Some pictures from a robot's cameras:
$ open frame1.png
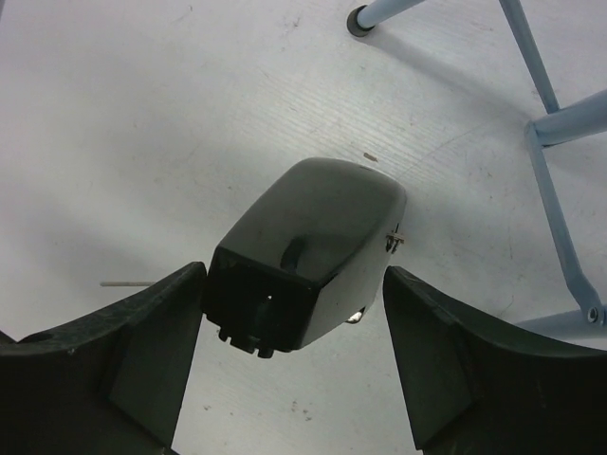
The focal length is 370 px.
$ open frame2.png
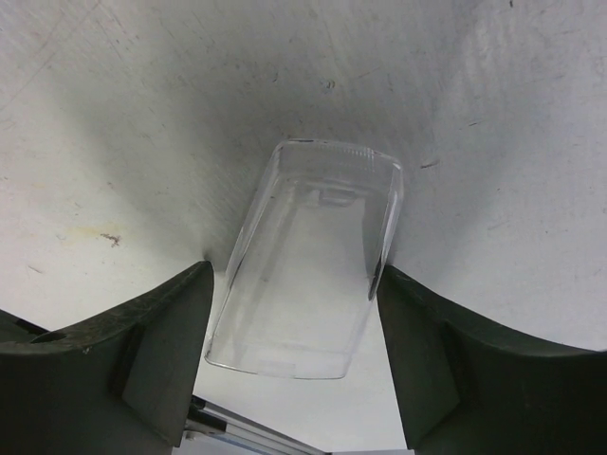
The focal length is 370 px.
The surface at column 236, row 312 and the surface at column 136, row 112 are 112 millimetres apart.
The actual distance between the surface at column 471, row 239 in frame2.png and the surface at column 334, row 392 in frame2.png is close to 187 millimetres.
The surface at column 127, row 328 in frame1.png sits 82 millimetres from the camera.
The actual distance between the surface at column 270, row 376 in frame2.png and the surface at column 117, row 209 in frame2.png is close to 170 millimetres.
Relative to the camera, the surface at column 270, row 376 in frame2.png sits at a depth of 253 millimetres.
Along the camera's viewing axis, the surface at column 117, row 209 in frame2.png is 128 millimetres out.
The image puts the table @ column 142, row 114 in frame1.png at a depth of 343 millimetres.
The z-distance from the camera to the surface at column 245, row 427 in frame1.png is 353 millimetres.
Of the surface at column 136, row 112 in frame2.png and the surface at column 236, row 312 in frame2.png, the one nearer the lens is the surface at column 136, row 112 in frame2.png.
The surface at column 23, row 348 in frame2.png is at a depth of 55 millimetres.
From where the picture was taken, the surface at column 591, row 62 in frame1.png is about 259 millimetres away.
